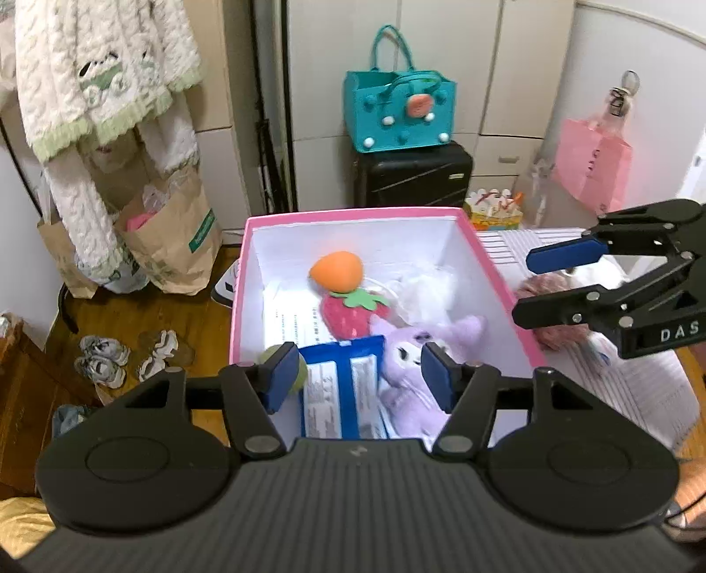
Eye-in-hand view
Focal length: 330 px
Which is horizontally closer to the image's left edge, the brownish fuzzy toy near [562, 336] or the orange egg-shaped sponge near [336, 271]?
[A] the brownish fuzzy toy [B] the orange egg-shaped sponge
[B] the orange egg-shaped sponge
Where, right or left, would the open pink box near [499, 282] be in a left-right mirrored copy of the picture?
[A] left [B] right
[A] left
Is a rightward move in the image the correct choice for getting from the orange egg-shaped sponge near [336, 271] to the brownish fuzzy toy near [562, 336]?
[A] yes [B] no
[A] yes
